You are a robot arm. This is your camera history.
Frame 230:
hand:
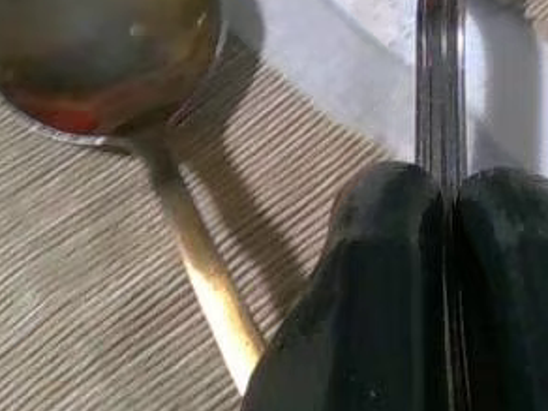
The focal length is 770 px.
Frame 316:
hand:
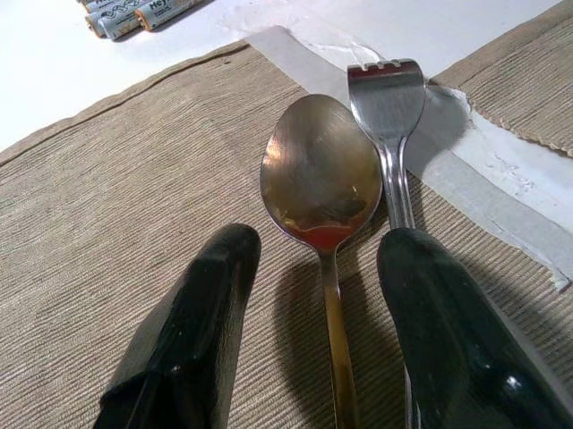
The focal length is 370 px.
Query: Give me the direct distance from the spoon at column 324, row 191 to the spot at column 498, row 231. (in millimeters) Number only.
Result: 55
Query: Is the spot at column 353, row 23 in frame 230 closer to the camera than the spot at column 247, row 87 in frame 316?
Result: yes
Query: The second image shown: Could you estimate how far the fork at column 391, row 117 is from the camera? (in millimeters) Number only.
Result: 130
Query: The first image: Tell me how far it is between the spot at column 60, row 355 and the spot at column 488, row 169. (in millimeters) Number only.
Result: 65
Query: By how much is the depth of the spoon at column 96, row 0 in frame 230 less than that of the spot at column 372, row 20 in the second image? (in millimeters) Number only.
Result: 52
